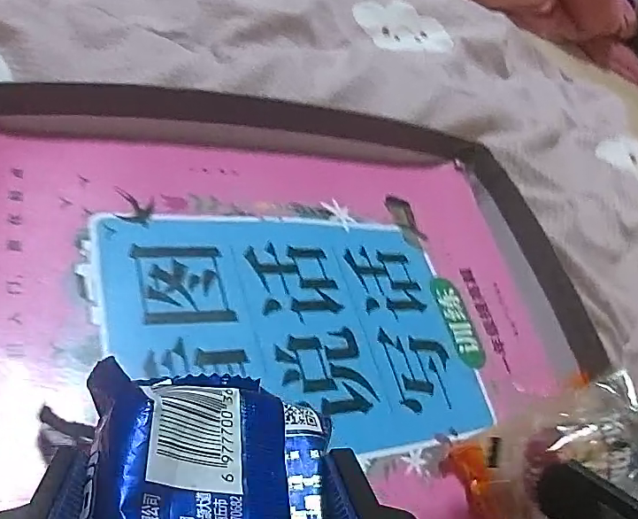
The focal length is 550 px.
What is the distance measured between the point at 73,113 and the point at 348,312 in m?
0.151

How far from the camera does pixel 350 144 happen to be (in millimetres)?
300

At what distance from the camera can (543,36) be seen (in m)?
0.934

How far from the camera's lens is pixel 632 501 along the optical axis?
126mm

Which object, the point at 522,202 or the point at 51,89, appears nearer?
the point at 51,89

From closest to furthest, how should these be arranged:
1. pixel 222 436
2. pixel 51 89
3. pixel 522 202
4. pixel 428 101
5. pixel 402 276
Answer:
1. pixel 222 436
2. pixel 51 89
3. pixel 402 276
4. pixel 522 202
5. pixel 428 101

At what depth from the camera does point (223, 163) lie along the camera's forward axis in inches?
10.24

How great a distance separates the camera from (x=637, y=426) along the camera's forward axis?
6.50 inches

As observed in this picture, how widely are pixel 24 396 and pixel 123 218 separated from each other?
8.8cm

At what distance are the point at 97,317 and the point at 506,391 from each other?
18.9 centimetres

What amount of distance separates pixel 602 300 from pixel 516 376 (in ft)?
0.405

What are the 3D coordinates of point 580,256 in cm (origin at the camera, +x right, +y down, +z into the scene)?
(17.9, -0.6, 34.1)

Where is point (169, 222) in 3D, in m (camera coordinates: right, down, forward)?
(-0.062, -0.016, 0.224)

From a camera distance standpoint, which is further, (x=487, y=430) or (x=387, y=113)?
(x=387, y=113)

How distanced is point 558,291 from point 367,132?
0.139 metres

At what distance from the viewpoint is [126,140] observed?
0.241m

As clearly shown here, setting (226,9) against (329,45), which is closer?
(226,9)

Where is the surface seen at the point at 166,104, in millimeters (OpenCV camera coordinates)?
(-68, -73, 242)

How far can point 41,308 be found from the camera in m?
0.173

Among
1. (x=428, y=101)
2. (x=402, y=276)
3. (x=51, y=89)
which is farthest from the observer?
(x=428, y=101)

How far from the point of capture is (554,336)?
0.932 ft

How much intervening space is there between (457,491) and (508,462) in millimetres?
53

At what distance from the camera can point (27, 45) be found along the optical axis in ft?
0.810
